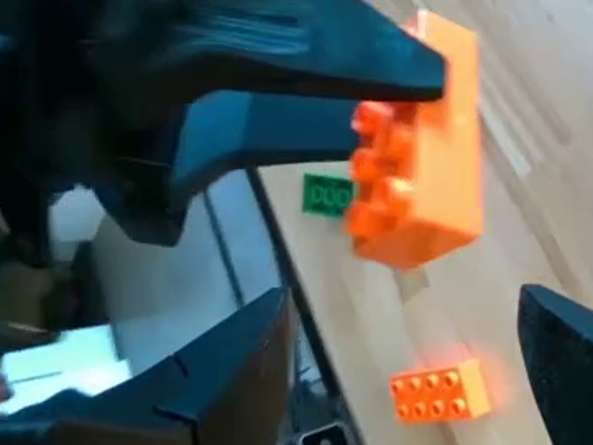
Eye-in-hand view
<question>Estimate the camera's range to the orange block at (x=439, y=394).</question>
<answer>Around 333 millimeters.</answer>
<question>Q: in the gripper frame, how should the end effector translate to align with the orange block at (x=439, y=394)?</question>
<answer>38 millimeters right, 166 millimeters down.</answer>
